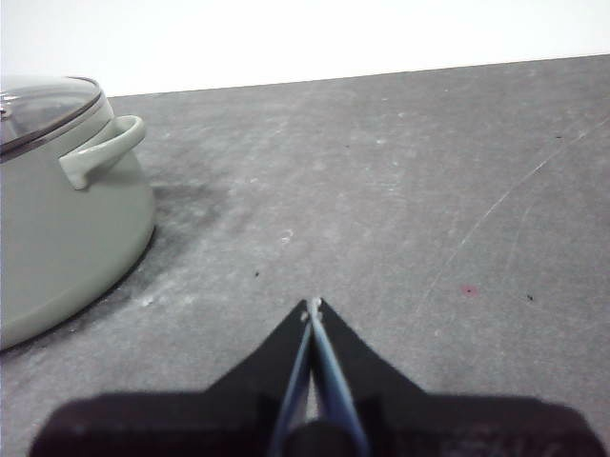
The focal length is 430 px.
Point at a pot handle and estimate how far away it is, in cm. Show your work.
Location: (86, 157)
Endpoints: (67, 176), (142, 121)
Apparent size = sqrt((142 - 67)^2 + (176 - 121)^2) = 93 px
Real size ≈ 6.4 cm
Distance = focal length * real size / apparent size = 430 * 6.4 / 93 = 29.6 cm
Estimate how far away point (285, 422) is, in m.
0.081
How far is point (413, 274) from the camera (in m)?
0.315
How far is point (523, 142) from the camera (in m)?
0.456
